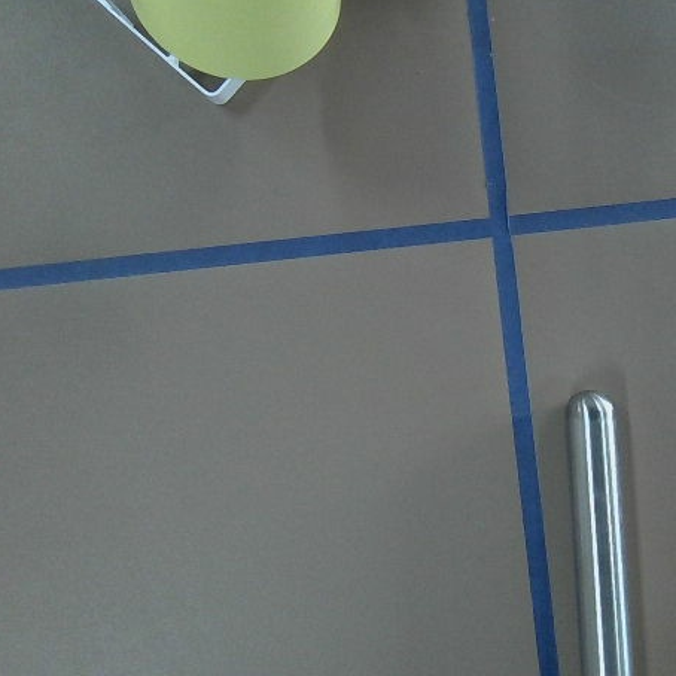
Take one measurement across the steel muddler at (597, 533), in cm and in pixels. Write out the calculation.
True span ~ 2.5 cm
Opposite edges: (575, 535), (625, 532)
Span in the image = sqrt((625 - 575)**2 + (535 - 532)**2) = 50 px
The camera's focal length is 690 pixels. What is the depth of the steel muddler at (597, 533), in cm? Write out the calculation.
Depth = focal length * true span / span in the image = 690 * 2.5 / 50 = 34.5 cm
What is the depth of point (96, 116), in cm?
32.5
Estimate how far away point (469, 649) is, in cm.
33.8
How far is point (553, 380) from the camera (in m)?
0.34
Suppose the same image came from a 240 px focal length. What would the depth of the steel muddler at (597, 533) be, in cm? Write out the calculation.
Depth = focal length * true span / span in the image = 240 * 2.5 / 50 = 12.0 cm
